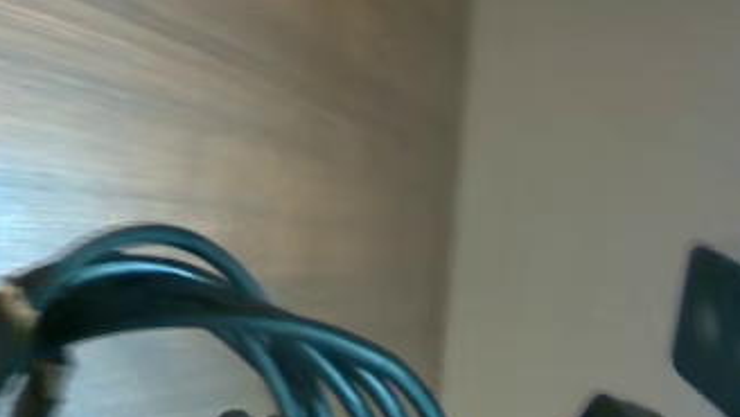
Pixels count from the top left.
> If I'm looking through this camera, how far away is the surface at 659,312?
~892 mm
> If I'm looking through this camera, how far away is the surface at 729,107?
~875 mm
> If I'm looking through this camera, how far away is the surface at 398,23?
~751 mm
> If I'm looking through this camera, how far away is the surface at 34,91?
~340 mm
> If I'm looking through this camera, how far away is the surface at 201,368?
~489 mm
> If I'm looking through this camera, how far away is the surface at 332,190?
~647 mm
